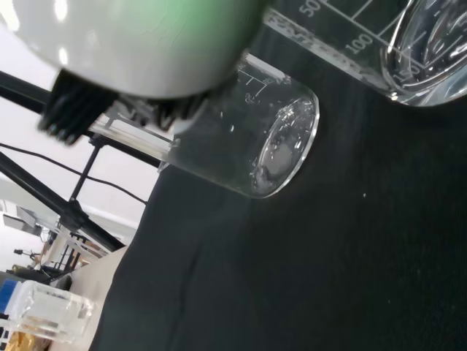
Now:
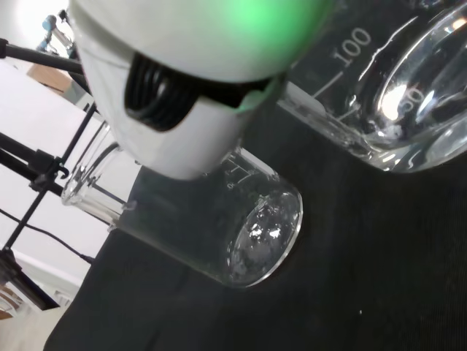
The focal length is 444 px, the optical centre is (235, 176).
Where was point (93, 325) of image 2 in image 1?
[149, 254]
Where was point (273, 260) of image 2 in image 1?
[292, 166]
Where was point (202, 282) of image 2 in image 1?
[233, 200]
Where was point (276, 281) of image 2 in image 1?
[295, 183]
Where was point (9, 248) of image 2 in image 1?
[75, 199]
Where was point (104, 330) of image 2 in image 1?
[158, 257]
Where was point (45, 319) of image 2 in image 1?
[113, 257]
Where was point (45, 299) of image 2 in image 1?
[113, 242]
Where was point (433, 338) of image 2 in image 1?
[430, 205]
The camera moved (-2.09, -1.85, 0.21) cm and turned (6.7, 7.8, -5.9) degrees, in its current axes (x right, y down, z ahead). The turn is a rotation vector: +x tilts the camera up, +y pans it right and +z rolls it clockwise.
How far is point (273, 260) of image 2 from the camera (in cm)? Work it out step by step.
Same point in image 1: (292, 166)
Lens distortion: small
With the camera's turn undone = (292, 166) rotated by (-6.7, -7.8, 5.9) degrees = (229, 221)
Disparity in x = 229 - 273 = -44 px
Pixels from centre = 229 - 235 = -6 px
Depth = (focal length * move right - pixels from centre * move ahead) / disparity = (444 * (-2.09) - (-6) * 0.21) / (-44) = (-927.96 - (-1.26)) / (-44) = -926.7 / (-44) = 21.1 cm
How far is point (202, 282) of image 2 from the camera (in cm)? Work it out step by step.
Same point in image 1: (233, 200)
Lens distortion: small
With the camera's turn undone = (233, 200) rotated by (-6.7, -7.8, 5.9) degrees = (166, 250)
Disparity in x = 166 - 202 = -36 px
Pixels from centre = 166 - 235 = -69 px
Depth = (focal length * move right - pixels from centre * move ahead) / disparity = (444 * (-2.09) - (-69) * 0.21) / (-36) = (-927.96 - (-14.49)) / (-36) = -913.47 / (-36) = 25.4 cm
